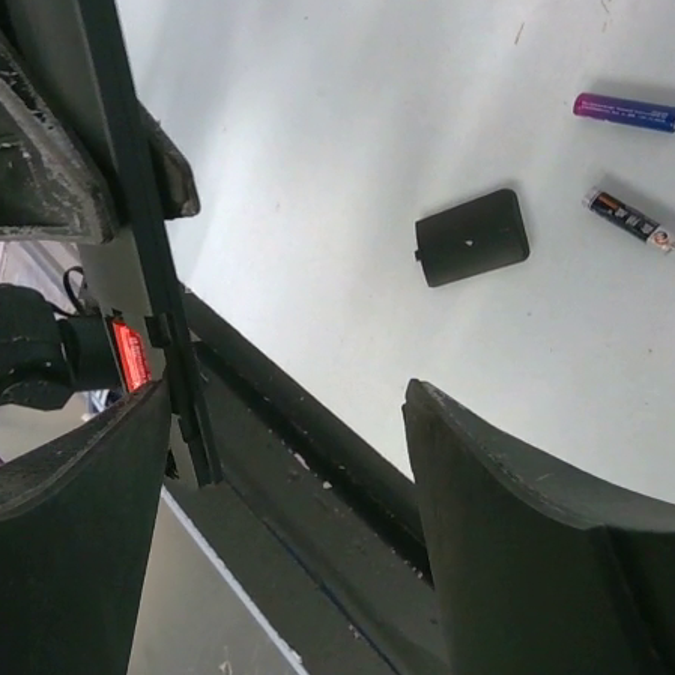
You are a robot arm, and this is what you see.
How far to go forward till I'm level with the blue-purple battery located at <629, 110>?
0.148 m
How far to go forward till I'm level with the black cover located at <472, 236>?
0.144 m
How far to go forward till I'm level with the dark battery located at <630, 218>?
0.113 m
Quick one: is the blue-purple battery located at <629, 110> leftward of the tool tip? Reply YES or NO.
NO
